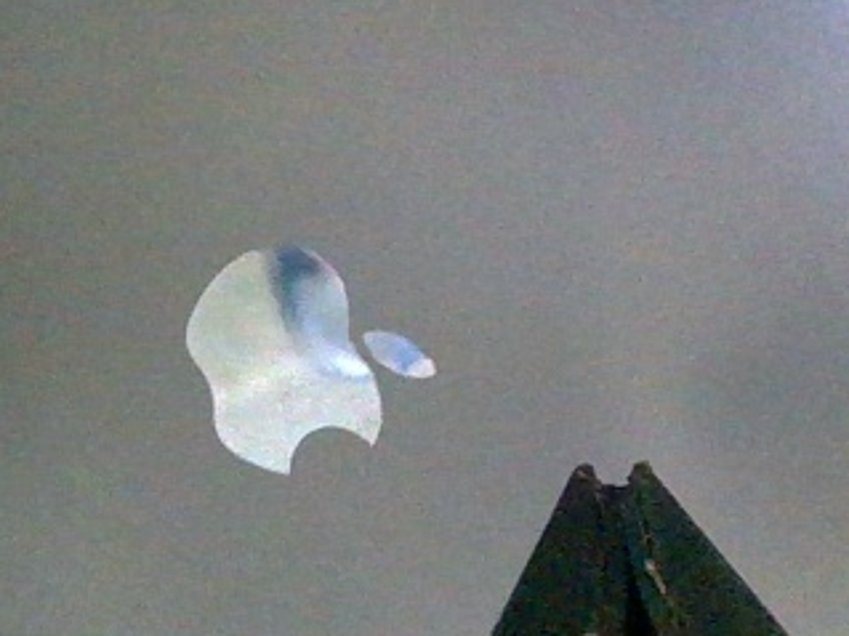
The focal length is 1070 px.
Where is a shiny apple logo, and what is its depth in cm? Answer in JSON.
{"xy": [270, 344], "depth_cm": 16.2}
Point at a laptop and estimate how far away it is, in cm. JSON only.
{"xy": [690, 9], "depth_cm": 12.6}
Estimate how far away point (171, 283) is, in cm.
16.8
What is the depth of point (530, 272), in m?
0.140
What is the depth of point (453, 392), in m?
0.149
